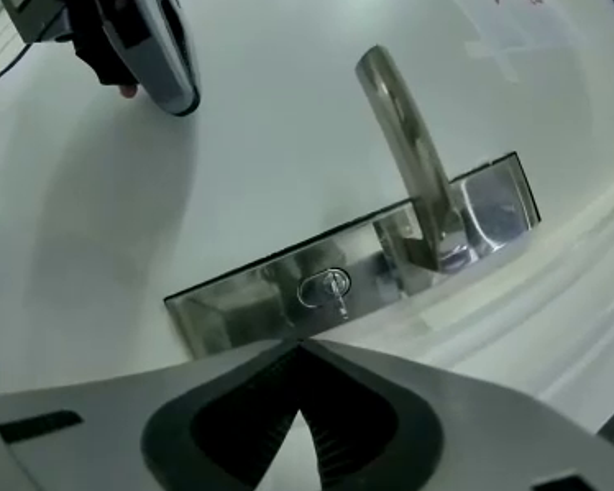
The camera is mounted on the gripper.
Question: Is a round keyhole cylinder in the frame? True or false?
Answer: True.

